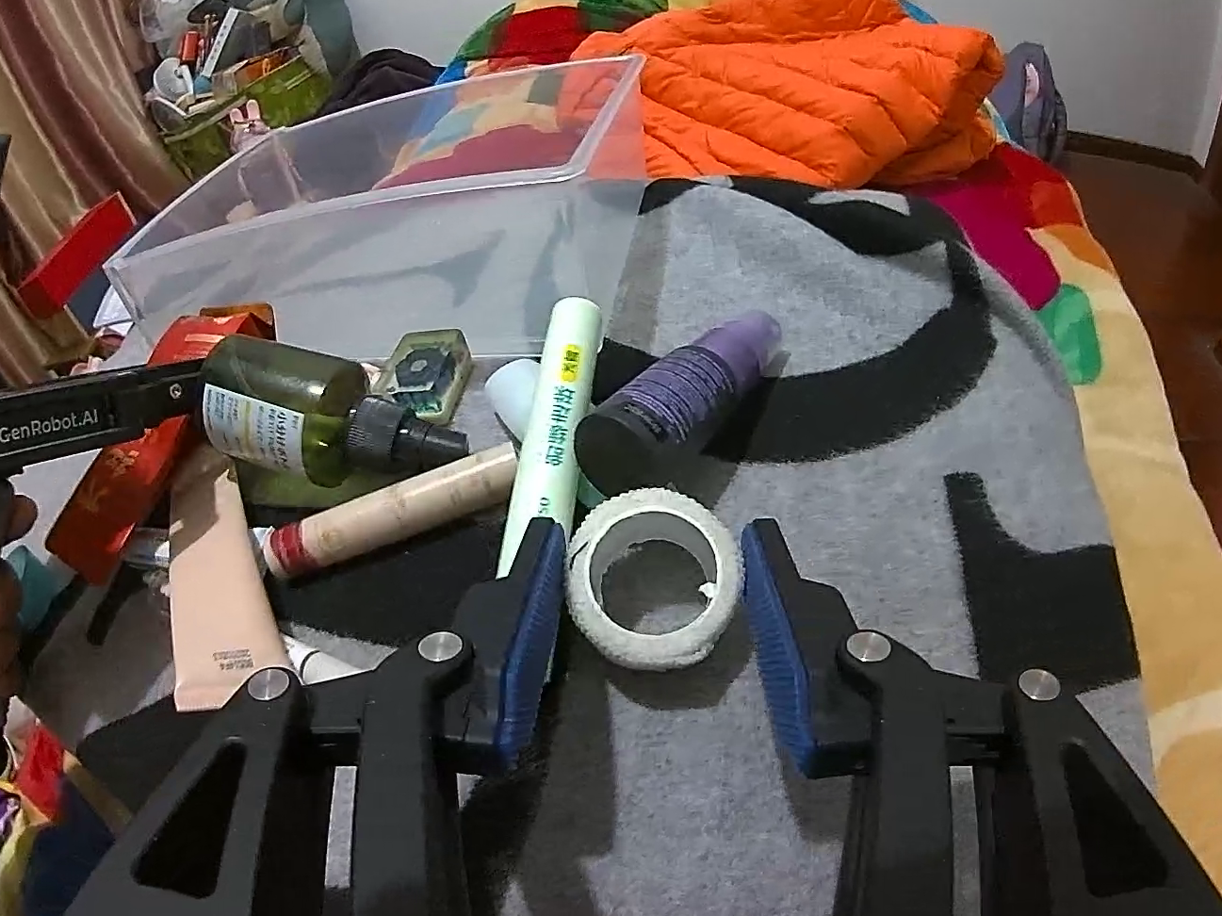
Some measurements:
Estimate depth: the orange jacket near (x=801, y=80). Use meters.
Approximately 0.444 meters.
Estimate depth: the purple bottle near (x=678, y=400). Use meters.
Approximately 0.143 meters.
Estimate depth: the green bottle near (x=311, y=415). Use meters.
Approximately 0.148 meters.
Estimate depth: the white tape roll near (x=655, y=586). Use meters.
Approximately 0.140 meters.
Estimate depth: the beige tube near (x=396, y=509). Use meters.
Approximately 0.148 meters.
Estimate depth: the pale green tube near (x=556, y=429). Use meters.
Approximately 0.147 meters.
